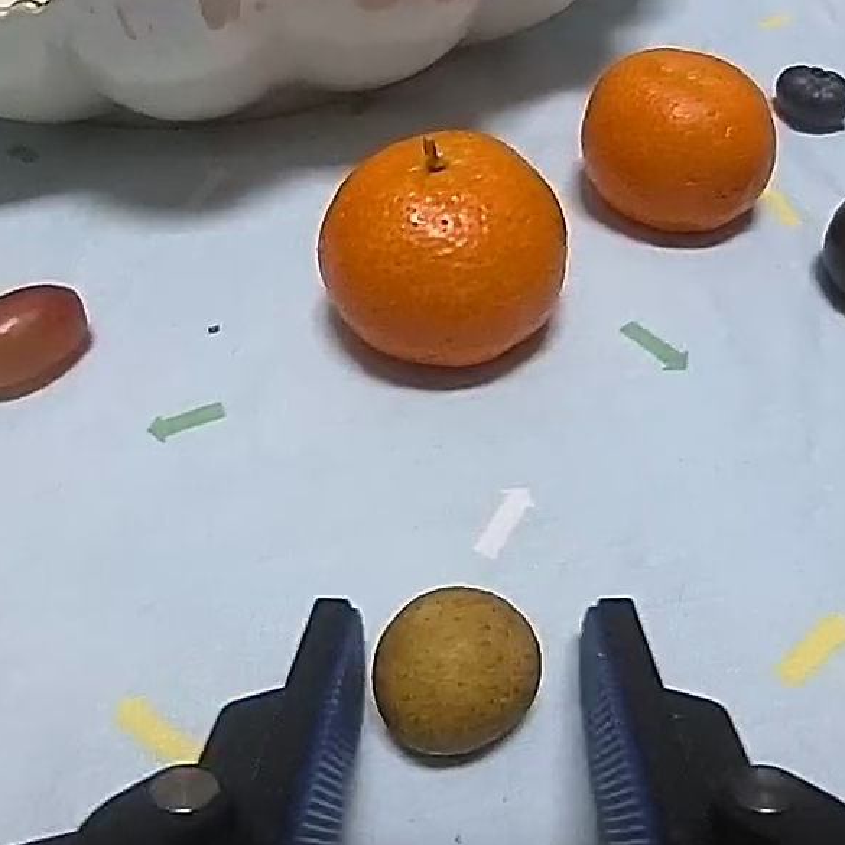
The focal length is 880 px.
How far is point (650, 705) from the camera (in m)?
0.091
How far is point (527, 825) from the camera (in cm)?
10.9
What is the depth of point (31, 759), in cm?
11.4
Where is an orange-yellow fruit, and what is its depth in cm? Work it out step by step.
Pixel: (445, 241)
Edge pixels: (318, 249), (565, 249)
Span in pixels = 565 - 318 = 247 px
Actual span ≈ 4.4 cm
Distance = focal length · actual span / span in pixels = 880 · 4.4 / 247 = 15.7 cm
